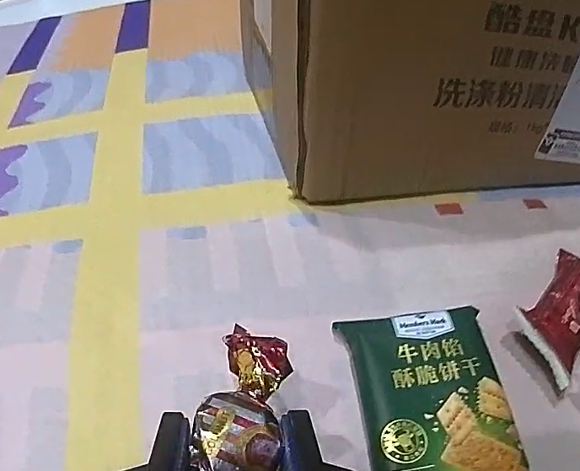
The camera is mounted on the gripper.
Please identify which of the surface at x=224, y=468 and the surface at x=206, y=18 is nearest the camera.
The surface at x=224, y=468.
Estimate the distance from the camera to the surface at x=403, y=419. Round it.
Around 14cm.
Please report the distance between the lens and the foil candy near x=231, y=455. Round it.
Around 10cm.
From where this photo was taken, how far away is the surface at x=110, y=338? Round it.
Around 17cm.
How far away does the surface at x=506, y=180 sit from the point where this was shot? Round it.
Around 24cm.
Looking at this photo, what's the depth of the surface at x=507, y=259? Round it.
Around 21cm.
